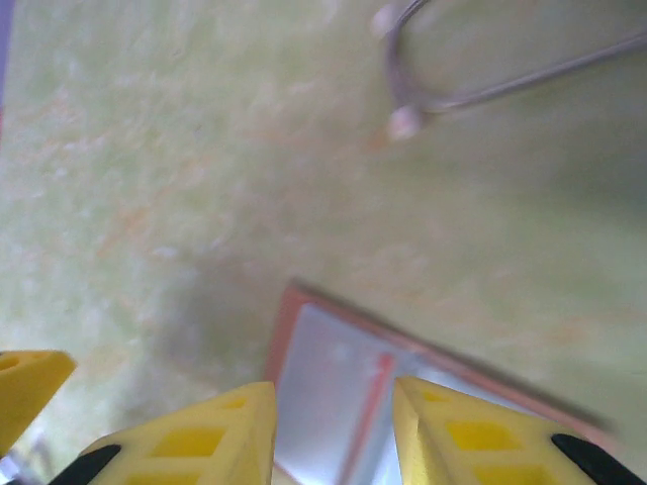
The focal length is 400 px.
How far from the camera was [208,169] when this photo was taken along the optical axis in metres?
0.262

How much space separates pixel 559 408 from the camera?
0.528 feet

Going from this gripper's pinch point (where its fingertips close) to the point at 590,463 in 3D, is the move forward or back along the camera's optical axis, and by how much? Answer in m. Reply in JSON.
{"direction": "back", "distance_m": 0.037}

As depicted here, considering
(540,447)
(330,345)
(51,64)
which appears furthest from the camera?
(51,64)

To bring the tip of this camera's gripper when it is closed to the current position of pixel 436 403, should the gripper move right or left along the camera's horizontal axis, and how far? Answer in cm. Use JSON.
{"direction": "right", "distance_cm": 1.9}

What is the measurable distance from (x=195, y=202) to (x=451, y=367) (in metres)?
0.191

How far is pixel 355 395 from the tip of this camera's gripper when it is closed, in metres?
0.114

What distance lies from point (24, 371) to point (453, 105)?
0.872 ft

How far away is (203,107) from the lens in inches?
10.39

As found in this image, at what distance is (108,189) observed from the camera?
1.050ft

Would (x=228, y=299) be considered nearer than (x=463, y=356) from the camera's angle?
No

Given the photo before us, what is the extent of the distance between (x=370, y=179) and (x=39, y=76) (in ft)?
1.208

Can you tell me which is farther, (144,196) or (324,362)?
(144,196)

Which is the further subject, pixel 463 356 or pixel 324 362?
pixel 324 362

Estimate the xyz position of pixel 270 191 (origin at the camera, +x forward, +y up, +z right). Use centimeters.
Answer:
(23.6, 3.1, -3.3)

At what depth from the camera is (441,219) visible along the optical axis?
18.5 cm

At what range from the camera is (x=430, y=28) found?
187mm

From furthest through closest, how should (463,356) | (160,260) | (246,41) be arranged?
(160,260), (246,41), (463,356)

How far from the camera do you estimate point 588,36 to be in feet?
0.509

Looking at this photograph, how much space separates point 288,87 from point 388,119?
68 mm

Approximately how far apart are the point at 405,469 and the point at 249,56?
9.43 inches

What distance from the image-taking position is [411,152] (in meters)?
0.192

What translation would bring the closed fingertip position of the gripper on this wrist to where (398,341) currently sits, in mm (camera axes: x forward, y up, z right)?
(98, -11, 33)

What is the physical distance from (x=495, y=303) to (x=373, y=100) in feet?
0.380

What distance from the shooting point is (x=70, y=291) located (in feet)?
1.150

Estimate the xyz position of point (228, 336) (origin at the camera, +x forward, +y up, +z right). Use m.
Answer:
(0.253, -0.060, -0.063)

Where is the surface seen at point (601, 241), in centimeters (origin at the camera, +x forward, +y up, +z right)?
(15.4, 0.0, 10.8)
